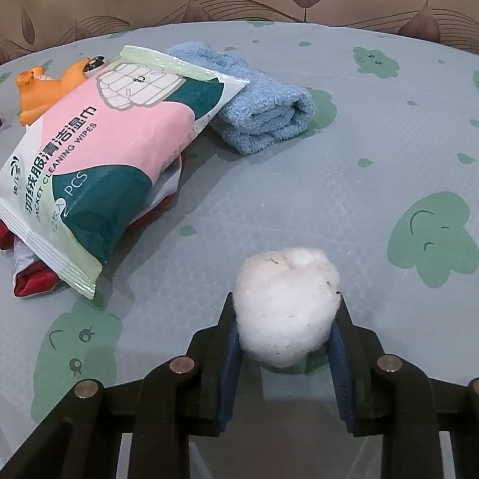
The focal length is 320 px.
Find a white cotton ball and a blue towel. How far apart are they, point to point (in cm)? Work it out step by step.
White cotton ball: pixel (286, 297), depth ≈ 9.7 cm
Blue towel: pixel (268, 113), depth ≈ 17.1 cm
Offset in the image plane ≈ 8.3 cm
Depth offset = 17.1 − 9.7 = 7.4 cm
Total distance = √(offset in the image plane² + depth offset²) = √(8.3² + 7.4²) = 11.1 cm
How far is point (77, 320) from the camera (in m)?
0.120
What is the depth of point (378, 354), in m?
0.083
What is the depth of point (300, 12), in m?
0.341
